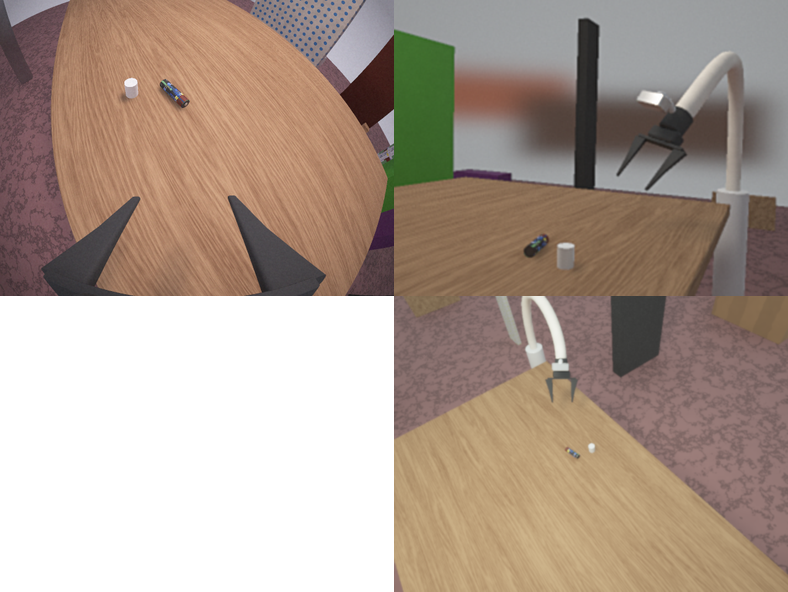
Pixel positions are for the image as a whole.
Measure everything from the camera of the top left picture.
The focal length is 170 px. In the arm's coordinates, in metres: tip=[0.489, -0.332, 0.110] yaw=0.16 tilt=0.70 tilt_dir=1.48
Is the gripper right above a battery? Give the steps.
Battery: at (174, 93)
Going straight down, the gripper lands at: (174, 210)
Gap right in the picture ≈ -0.007 m
Gap up in the picture ≈ 0.189 m
Picture right, in the arm's axes = (cos(yaw), sin(yaw)) = (cos(0.16), sin(0.16)) = (0.987, 0.159)
Picture up, in the arm's axes = (-sin(yaw), cos(yaw)) = (-0.159, 0.987)
Move = gap right * picture right + gap up * picture up = -0.007 * (0.987, 0.159) + 0.189 * (-0.159, 0.987) = (-0.037, 0.185) m
Target = tip + move = (0.489, -0.332) + (-0.037, 0.185) = (0.452, -0.147) m
Distance to move = sqrt((-0.037)^2 + 0.185^2) = 0.189 m
Lined up (within 0.02 m)? 0.189 >= 0.02, so no
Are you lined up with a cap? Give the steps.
Cap: at (131, 87)
Going straight down, the gripper lands at: (174, 210)
Gap right in the picture ≈ -0.082 m
Gap up in the picture ≈ 0.185 m
Picture right, in the arm's axes = (cos(yaw), sin(yaw)) = (cos(0.16), sin(0.16)) = (0.987, 0.159)
Picture up, in the arm's axes = (-sin(yaw), cos(yaw)) = (-0.159, 0.987)
Move = gap right * picture right + gap up * picture up = -0.082 * (0.987, 0.159) + 0.185 * (-0.159, 0.987) = (-0.110, 0.170) m
Target = tip + move = (0.489, -0.332) + (-0.110, 0.170) = (0.379, -0.162) m
Distance to move = sqrt((-0.110)^2 + 0.170^2) = 0.202 m
Lined up (within 0.02 m)? 0.202 >= 0.02, so no
